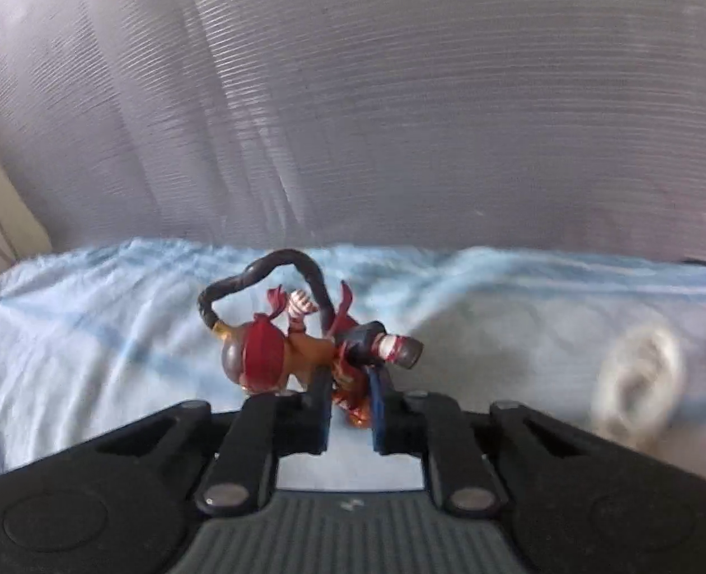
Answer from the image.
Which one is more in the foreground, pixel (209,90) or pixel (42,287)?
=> Pixel (209,90)
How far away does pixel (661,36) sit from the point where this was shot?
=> 5.9 inches
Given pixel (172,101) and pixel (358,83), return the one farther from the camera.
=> Pixel (172,101)
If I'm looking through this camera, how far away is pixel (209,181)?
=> 13.6 inches
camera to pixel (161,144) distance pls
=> 13.1 inches
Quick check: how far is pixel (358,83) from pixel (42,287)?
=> 18.8 inches
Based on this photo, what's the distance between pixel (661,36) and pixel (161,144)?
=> 15.4 inches
